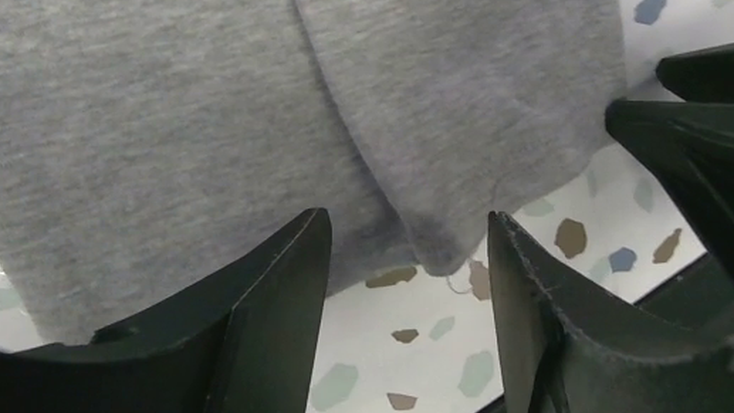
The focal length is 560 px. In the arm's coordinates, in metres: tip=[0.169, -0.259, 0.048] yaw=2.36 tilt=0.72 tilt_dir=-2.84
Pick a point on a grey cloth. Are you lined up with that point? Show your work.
Grey cloth: pixel (263, 2)
Spot straight below the gripper: (372, 187)
Error right in the picture ≈ -0.030 m
Error up in the picture ≈ 0.057 m
Picture right, in the arm's axes = (cos(yaw), sin(yaw)) = (cos(2.36), sin(2.36)) = (-0.710, 0.704)
Picture up, in the arm's axes = (-sin(yaw), cos(yaw)) = (-0.704, -0.710)
Move = error right · picture right + error up · picture up = -0.030 · (-0.710, 0.704) + 0.057 · (-0.704, -0.710) = (-0.019, -0.062) m
Target = tip + move = (0.169, -0.259) + (-0.019, -0.062) = (0.150, -0.321) m
Distance to move = √((-0.019)² + (-0.062)²) = 0.065 m
Lined up (within 0.02 m)? 0.065 ≥ 0.02, so no
